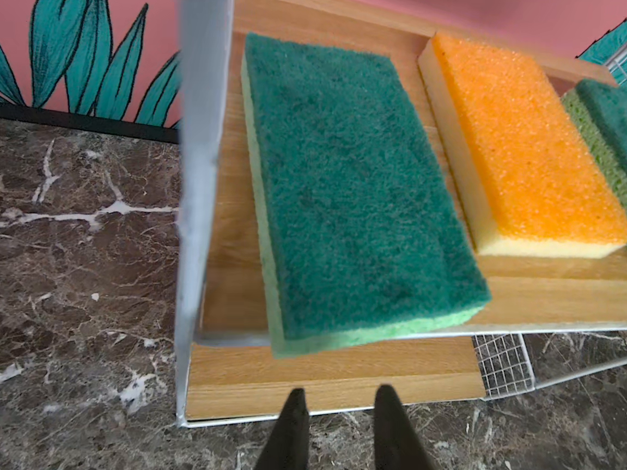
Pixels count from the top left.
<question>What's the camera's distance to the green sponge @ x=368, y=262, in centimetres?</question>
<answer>11.5 centimetres.</answer>
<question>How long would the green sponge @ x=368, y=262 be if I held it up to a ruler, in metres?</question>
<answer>0.116 metres.</answer>
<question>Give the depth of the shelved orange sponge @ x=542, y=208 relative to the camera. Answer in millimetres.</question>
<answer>153 millimetres.</answer>
